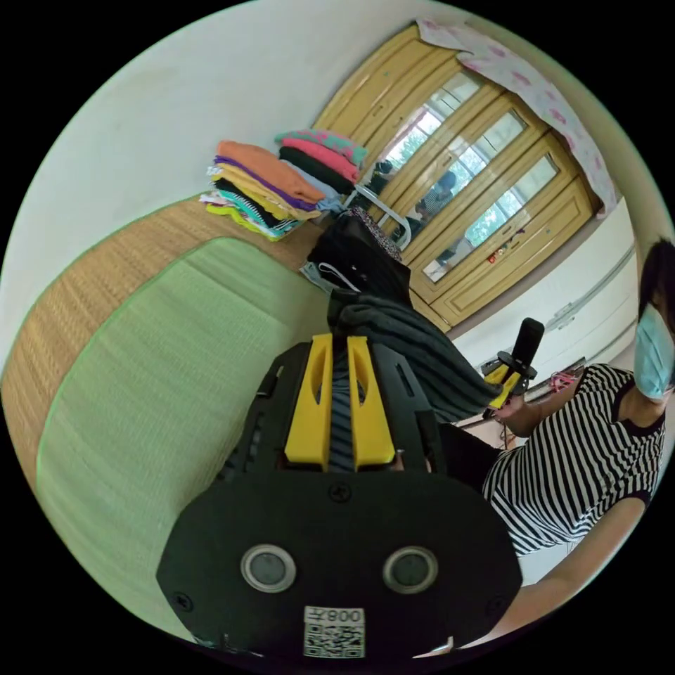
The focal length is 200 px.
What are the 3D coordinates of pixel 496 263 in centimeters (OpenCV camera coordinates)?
(116.9, -61.8, 114.7)

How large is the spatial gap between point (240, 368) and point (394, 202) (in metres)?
1.31

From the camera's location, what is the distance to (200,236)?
46.2 cm

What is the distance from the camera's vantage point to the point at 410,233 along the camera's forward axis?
112.1 cm

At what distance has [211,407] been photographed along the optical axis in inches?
11.99

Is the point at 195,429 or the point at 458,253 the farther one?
the point at 458,253

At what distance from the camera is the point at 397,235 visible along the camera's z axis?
1.21 metres

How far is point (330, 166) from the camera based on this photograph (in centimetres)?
69.2

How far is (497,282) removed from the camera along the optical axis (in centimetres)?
126.0

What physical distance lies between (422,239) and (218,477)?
1.56 metres

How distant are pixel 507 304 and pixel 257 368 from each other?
1.83 meters

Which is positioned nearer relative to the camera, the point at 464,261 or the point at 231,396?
the point at 231,396

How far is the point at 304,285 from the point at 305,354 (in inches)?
21.49

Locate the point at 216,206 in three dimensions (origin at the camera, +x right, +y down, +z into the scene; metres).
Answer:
(-0.458, -0.506, 0.527)

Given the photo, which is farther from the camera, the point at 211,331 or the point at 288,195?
the point at 288,195

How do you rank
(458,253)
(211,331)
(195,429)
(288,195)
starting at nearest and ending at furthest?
(195,429), (211,331), (288,195), (458,253)

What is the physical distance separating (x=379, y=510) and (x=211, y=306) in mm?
491

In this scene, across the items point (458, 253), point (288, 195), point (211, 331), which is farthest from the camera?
point (458, 253)

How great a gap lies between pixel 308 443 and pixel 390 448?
0.03 meters

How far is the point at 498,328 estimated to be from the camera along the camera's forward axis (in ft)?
4.86

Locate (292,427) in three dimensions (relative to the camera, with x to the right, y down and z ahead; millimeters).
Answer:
(-19, 32, 71)

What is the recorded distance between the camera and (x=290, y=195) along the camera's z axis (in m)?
0.51

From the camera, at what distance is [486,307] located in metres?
1.47
